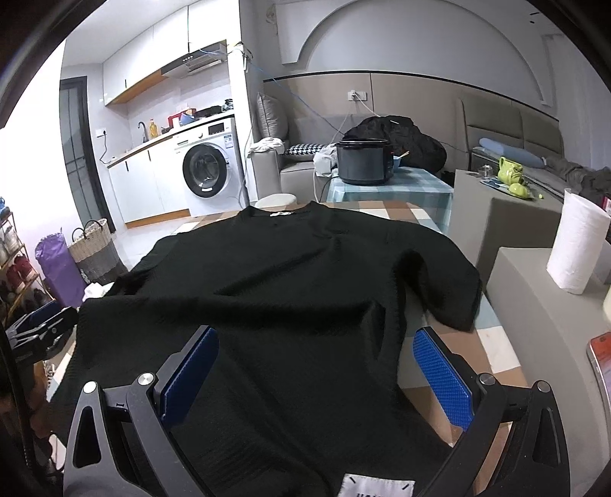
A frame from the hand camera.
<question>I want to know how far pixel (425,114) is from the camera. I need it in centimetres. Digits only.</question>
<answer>195.9</answer>
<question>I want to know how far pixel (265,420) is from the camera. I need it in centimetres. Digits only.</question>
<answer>15.8</answer>
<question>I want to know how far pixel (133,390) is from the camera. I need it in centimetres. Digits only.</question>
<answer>5.2</answer>
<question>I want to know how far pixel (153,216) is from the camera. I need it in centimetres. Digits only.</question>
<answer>216.1</answer>
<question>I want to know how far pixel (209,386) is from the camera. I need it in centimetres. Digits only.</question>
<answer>18.5</answer>
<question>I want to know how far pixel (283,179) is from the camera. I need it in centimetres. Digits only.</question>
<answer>162.8</answer>
